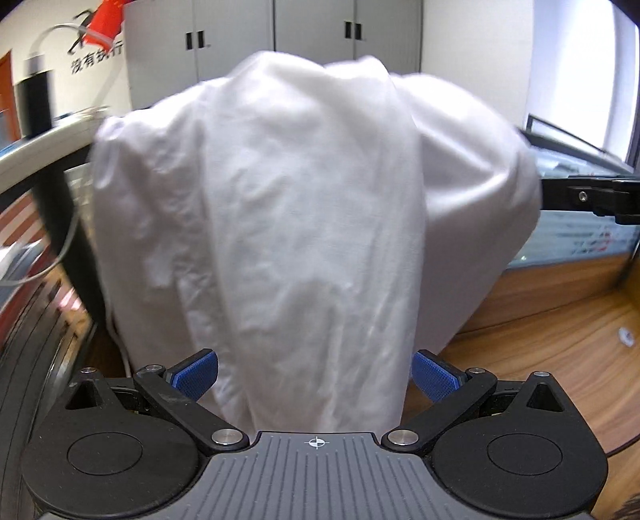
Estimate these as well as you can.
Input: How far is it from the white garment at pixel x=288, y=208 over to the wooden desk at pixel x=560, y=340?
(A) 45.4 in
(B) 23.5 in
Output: B
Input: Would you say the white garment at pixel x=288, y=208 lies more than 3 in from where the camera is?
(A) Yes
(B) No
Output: A
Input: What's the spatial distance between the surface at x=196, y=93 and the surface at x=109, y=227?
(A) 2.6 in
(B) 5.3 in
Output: B
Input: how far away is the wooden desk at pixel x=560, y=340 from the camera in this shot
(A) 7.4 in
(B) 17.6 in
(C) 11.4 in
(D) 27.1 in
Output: B
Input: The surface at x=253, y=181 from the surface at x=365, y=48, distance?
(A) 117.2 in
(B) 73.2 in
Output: B
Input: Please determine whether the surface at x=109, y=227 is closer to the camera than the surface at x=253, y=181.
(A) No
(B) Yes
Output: A
